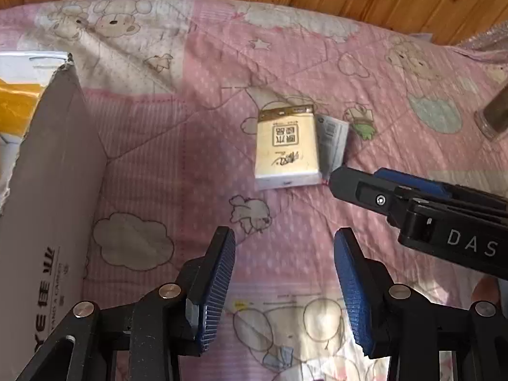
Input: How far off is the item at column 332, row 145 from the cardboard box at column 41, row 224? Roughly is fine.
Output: approx 24 cm
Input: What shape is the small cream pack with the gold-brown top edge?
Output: It is a rectangular block.
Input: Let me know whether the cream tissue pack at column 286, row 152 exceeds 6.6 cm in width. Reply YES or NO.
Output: NO
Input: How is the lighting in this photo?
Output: Dim and uneven, with some brighter patches
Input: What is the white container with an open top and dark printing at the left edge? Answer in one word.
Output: Box
